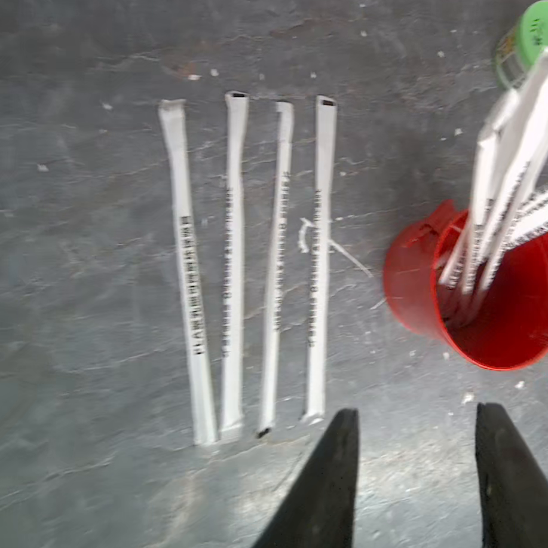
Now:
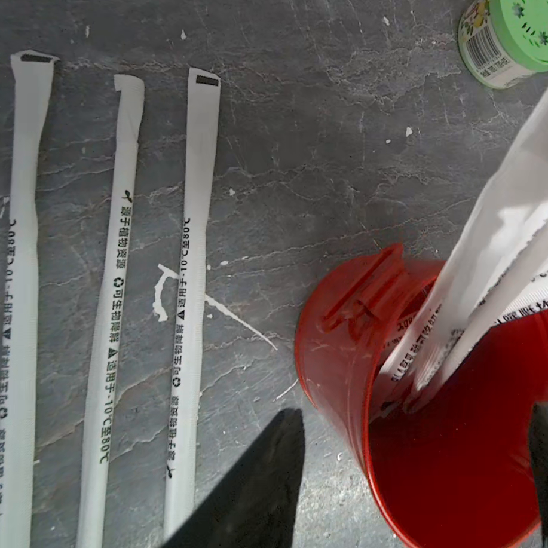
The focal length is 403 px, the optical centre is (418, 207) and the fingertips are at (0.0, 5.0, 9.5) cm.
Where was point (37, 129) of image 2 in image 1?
[241, 136]
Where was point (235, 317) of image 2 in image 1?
[346, 253]
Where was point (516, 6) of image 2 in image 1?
[534, 38]
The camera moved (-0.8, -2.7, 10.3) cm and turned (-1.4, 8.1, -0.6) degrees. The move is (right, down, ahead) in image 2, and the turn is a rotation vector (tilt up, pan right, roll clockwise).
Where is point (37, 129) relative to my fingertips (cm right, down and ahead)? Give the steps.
Match in image 1: (241, 136)
Lens distortion: small
With the camera's turn undone = (241, 136) rotated by (1.4, -8.1, 0.6) degrees = (168, 118)
Shift in x = 168 − 37 = 131 px
Pixels from centre = 168 − 418 = -250 px
Depth = (focal length × move right − pixels from centre × move ahead) / shift = (403 × (-0.8) − (-250) × 10.3) / 131 = (-322.4 − (-2575)) / 131 = 2252.6 / 131 = 17.2 cm
Right of the camera ≈ -16.3 cm
Down from the camera ≈ -3.1 cm
From the fingertips = (right, down, depth) − fingertips = (-16.3, -3.1, 17.2) − (0.0, 5.0, 9.5) = (-16.3, -8.1, 7.7) cm
If I closed now, would that point be between the fingertips? no
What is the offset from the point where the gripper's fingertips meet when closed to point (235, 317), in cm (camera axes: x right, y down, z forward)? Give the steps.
Match in image 1: (346, 253)
Lens distortion: small
With the camera's turn undone = (346, 253) rotated by (1.4, -8.1, 0.6) degrees = (285, 243)
Shift in y = 243 − 317 = -74 px
Pixels from centre = 243 − 207 = 36 px
Depth = (focal length × move down − pixels from centre × move ahead) / shift = (403 × (-2.7) − 36 × 10.3) / (-74) = (-1088.1 − 370.8) / (-74) = -1458.9 / (-74) = 19.7 cm
Right of the camera ≈ -8.9 cm
Down from the camera ≈ 5.0 cm
From the fingertips = (right, down, depth) − fingertips = (-8.9, 5.0, 19.7) − (0.0, 5.0, 9.5) = (-8.9, 0.0, 10.2) cm
If I closed now, would that point be between the fingertips? no
